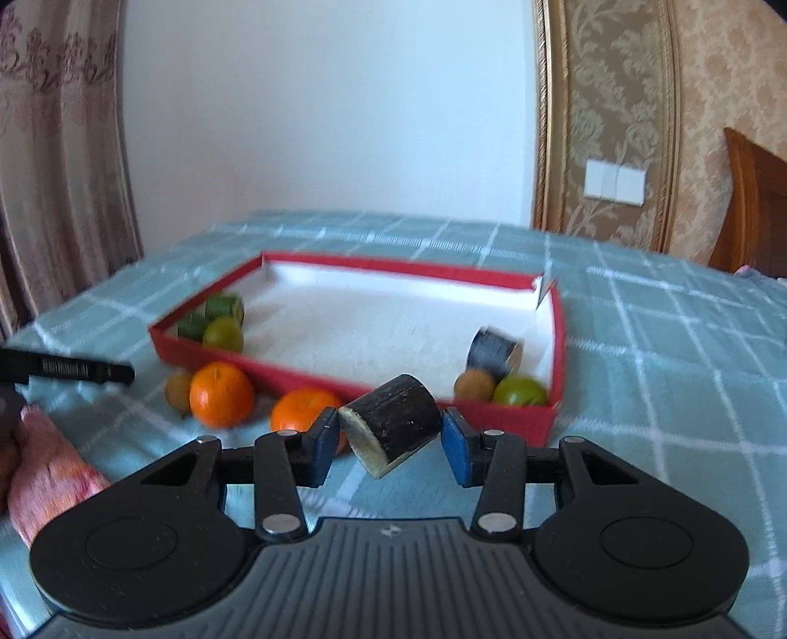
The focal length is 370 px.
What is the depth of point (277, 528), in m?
0.054
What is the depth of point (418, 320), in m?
0.332
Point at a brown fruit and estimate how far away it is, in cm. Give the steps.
Position in the image: (476, 385)
Edges: (454, 385), (496, 385)
Apparent size = 496 - 454 = 42 px
Actual size ≈ 2.6 cm
Distance = focal length · actual size / apparent size = 370 · 2.6 / 42 = 22.9 cm
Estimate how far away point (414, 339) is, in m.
0.305
